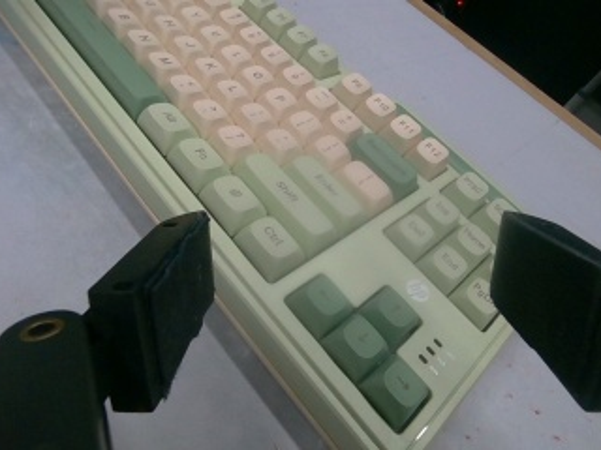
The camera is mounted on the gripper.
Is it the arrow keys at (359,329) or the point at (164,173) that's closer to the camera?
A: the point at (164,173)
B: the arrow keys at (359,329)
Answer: B
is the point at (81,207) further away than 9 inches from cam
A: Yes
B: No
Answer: B
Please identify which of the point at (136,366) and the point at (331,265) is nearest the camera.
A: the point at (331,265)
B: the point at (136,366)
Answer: B
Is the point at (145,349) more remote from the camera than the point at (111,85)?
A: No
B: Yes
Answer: A
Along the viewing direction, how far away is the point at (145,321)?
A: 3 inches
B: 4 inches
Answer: A
